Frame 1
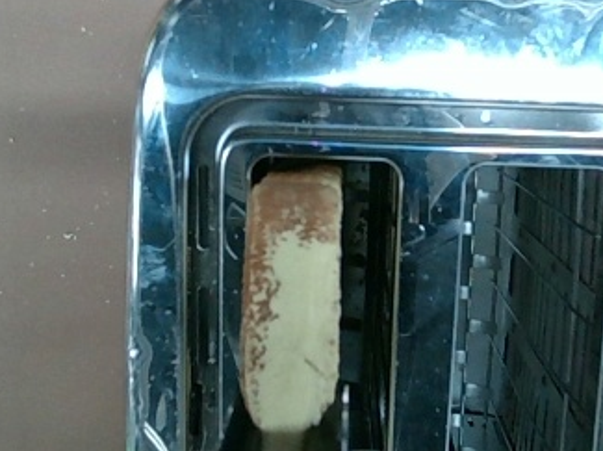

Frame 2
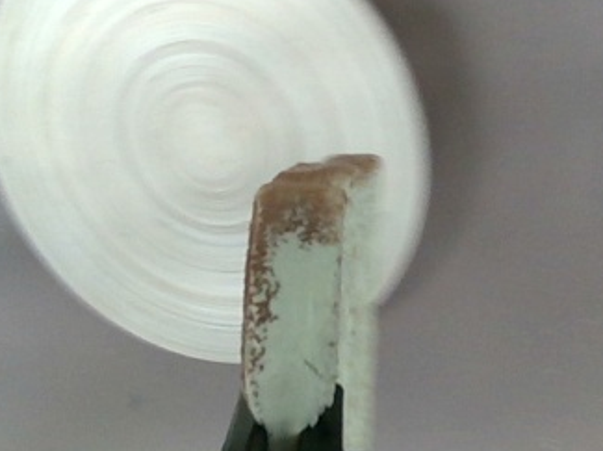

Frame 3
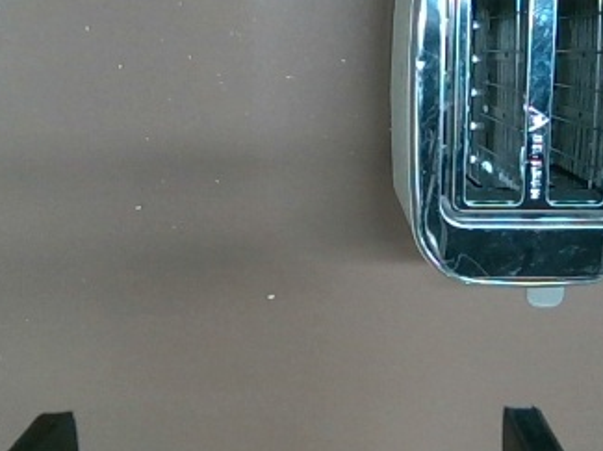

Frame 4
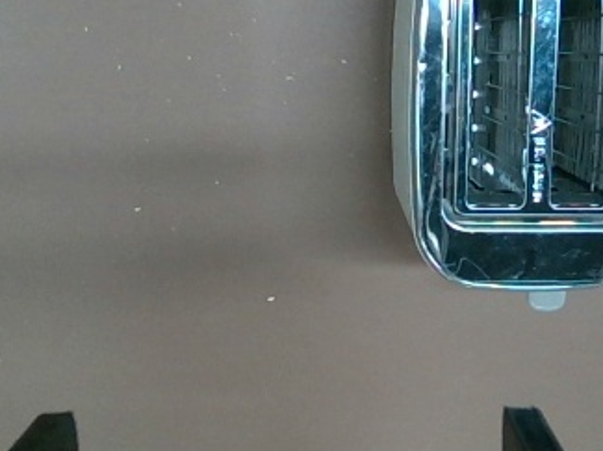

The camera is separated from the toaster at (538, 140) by 43.1 centimeters.
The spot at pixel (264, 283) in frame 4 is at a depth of 64.4 centimeters.
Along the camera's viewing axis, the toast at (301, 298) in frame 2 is 13.3 centimeters out.
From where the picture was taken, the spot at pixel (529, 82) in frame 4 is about 42.4 centimeters away.
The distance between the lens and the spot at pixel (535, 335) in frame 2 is 45.5 centimeters.
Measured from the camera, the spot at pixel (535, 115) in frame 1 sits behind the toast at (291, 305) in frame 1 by 2.4 centimeters.
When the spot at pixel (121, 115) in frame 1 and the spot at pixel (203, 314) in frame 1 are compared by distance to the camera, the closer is the spot at pixel (203, 314) in frame 1.
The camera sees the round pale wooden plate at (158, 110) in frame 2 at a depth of 47.4 centimeters.
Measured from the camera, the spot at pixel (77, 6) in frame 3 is 60.1 centimeters away.
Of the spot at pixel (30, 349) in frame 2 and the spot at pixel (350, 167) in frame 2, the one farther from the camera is the spot at pixel (30, 349) in frame 2.
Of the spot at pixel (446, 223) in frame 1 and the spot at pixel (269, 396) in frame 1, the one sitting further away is the spot at pixel (446, 223) in frame 1.
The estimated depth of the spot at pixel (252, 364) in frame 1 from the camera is 14.3 centimeters.
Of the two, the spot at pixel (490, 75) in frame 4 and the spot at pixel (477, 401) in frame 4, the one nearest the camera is the spot at pixel (490, 75) in frame 4.
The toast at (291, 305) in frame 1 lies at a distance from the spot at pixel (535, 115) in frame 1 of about 7.5 centimeters.
